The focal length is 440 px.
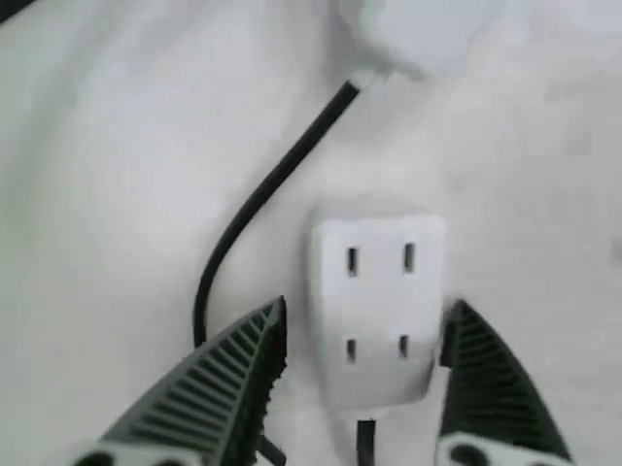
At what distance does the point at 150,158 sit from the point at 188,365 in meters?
0.051

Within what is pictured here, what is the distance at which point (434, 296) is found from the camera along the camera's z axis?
0.366 ft

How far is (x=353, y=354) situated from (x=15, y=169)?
96 millimetres

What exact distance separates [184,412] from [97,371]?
0.055 m

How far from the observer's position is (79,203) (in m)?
0.112

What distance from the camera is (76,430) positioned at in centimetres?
13.6

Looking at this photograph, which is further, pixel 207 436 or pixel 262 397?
pixel 262 397

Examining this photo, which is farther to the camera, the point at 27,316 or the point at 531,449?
the point at 27,316

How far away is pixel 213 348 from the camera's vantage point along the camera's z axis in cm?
10.3

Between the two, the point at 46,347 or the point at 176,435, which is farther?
the point at 46,347

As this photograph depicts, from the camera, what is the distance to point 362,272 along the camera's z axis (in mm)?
108

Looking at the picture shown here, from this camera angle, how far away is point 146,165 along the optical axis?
112 millimetres

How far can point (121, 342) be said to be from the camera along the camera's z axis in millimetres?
125

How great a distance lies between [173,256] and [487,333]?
8.3 centimetres

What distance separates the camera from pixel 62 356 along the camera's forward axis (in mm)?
126

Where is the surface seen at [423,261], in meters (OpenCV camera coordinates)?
(0.030, 0.008, 0.108)

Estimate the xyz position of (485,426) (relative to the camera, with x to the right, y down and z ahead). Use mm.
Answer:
(33, 36, 80)
